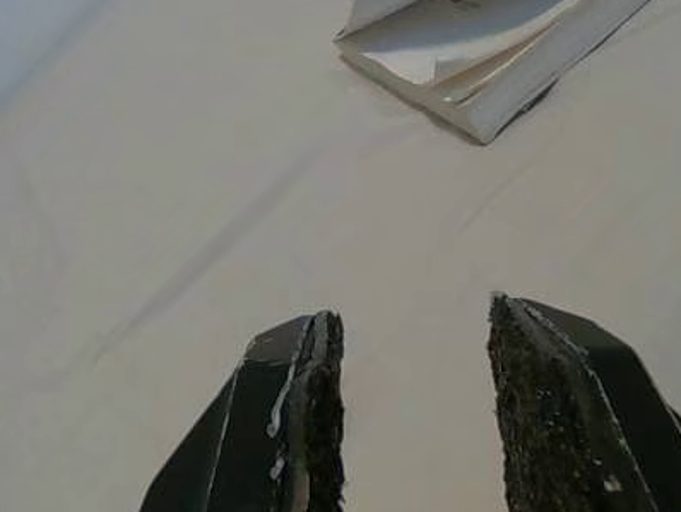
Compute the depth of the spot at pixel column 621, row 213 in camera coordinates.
0.208 metres.

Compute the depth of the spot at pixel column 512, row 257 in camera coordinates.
0.219 metres.

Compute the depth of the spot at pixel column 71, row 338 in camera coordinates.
0.334 metres.

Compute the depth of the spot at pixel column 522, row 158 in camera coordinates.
0.244 metres.

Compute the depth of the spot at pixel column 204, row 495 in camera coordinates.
0.066 metres.

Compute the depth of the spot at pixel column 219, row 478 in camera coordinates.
0.067 metres.

